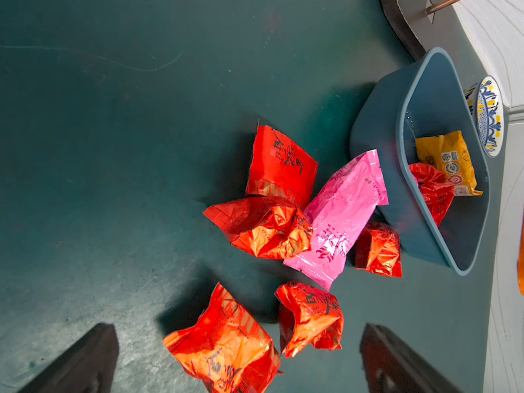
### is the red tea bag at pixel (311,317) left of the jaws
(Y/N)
N

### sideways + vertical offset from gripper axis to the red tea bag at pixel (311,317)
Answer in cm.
It's 5.5 centimeters to the right and 8.9 centimeters down in the gripper's frame.

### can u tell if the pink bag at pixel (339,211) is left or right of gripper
Hmm, right.

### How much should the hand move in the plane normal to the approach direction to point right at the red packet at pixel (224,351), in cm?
To line the gripper up with the red packet at pixel (224,351) in its own frame, it should move 1.2 centimeters to the left and 8.6 centimeters down.

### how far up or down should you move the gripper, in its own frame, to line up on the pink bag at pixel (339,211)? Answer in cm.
The TCP, moving up or down in the gripper frame to center on the pink bag at pixel (339,211), needs to go 2.9 centimeters down.

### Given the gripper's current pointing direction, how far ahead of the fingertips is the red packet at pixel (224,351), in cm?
Roughly 5.5 centimeters ahead of the tips.

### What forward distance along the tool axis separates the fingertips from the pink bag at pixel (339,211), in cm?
Roughly 13.8 centimeters.

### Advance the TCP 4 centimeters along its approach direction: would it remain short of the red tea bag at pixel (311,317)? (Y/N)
Y

